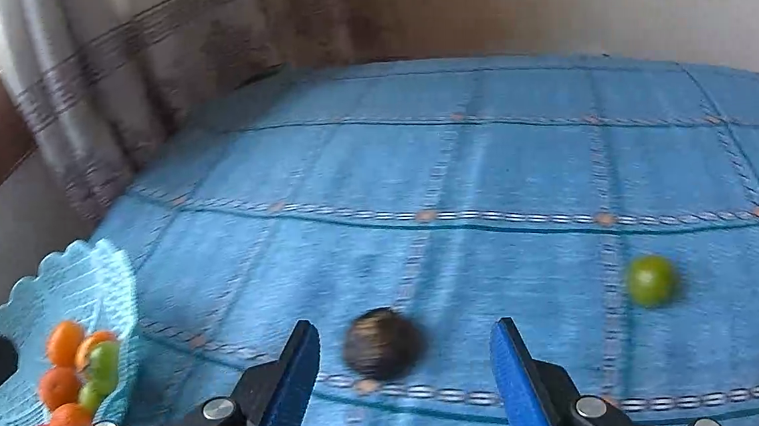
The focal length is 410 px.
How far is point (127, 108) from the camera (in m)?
0.390
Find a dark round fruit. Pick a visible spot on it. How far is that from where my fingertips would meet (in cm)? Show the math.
Where the fingertips would meet: at (408, 337), depth ≈ 12.9 cm
Dark round fruit: at (384, 342), depth ≈ 20.4 cm
Forward = object depth - fingertip depth = 20.4 - 12.9 = 7.5 cm
Right of the fingertips ≈ -1.2 cm
Down from the fingertips ≈ 2.4 cm
Distance = sqrt(forward^2 + right^2 + down^2) = sqrt(7.5^2 + (-1.2)^2 + 2.4^2) = 8.0 cm
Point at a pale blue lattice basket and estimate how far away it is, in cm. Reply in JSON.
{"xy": [75, 278], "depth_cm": 26.4}
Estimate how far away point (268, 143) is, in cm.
40.4
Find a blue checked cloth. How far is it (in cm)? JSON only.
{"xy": [543, 157], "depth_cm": 31.0}
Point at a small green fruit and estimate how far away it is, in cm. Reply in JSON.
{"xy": [651, 281], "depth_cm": 19.2}
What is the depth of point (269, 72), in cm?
60.3
